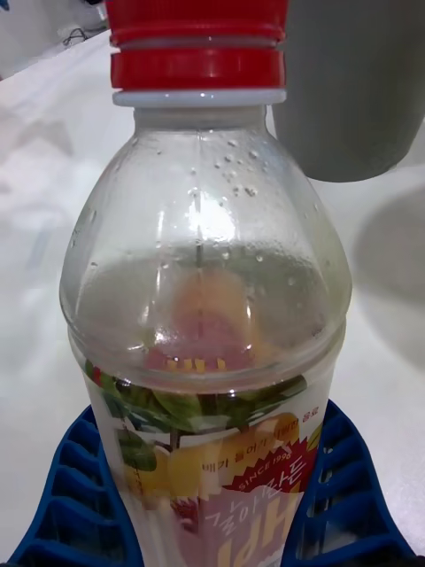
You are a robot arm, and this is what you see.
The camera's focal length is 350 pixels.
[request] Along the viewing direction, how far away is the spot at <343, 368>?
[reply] 29.0 centimeters
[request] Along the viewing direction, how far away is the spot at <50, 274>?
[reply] 41.4 centimeters
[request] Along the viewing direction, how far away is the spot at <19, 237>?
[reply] 45.9 centimeters
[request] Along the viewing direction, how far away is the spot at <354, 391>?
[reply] 27.9 centimeters
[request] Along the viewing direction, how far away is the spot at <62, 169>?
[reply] 52.0 centimeters
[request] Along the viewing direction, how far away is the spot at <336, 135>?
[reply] 33.7 centimeters
